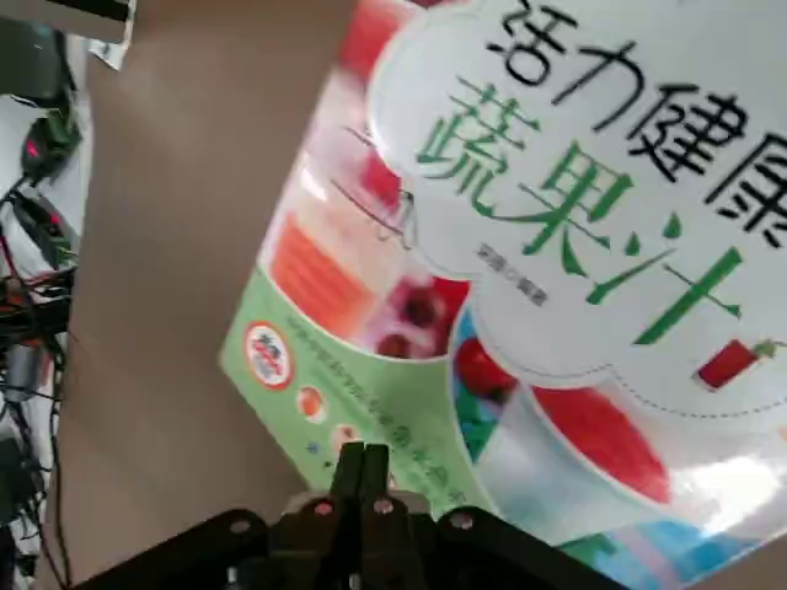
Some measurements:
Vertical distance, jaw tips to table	70 millimeters.
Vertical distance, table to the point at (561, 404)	50 millimeters.
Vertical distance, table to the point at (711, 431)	49 millimeters.
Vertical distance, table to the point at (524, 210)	47 millimeters.
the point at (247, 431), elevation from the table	0 millimeters.
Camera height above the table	181 millimeters.
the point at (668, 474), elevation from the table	50 millimeters.
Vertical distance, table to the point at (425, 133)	47 millimeters.
